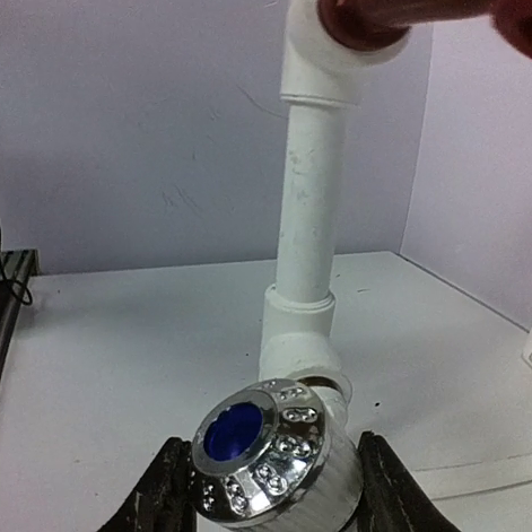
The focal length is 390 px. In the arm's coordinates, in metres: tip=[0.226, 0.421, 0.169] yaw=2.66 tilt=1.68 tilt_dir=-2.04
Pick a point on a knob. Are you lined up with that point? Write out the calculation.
Knob: pixel (258, 448)
Going straight down, the gripper lands at: (281, 456)
Error right in the picture: about -0.008 m
Error up in the picture: about -0.015 m, ignoring height (the point only appears above the landing spot because of the viewpoint)
Picture right, in the arm's axes = (cos(yaw), sin(yaw)) = (cos(2.66), sin(2.66)) = (-0.886, 0.463)
Picture up, in the arm's axes = (-sin(yaw), cos(yaw)) = (-0.463, -0.886)
Move = error right * picture right + error up * picture up = -0.008 * (-0.886, 0.463) + (-0.015) * (-0.463, -0.886) = (0.014, 0.010) m
New position = tip + move = (0.226, 0.421) + (0.014, 0.010) = (0.240, 0.431) m
Length of the move = sqrt(0.014^2 + 0.010^2) = 0.017 m
Lined up (within 0.02 m)? 0.017 < 0.02, so yes
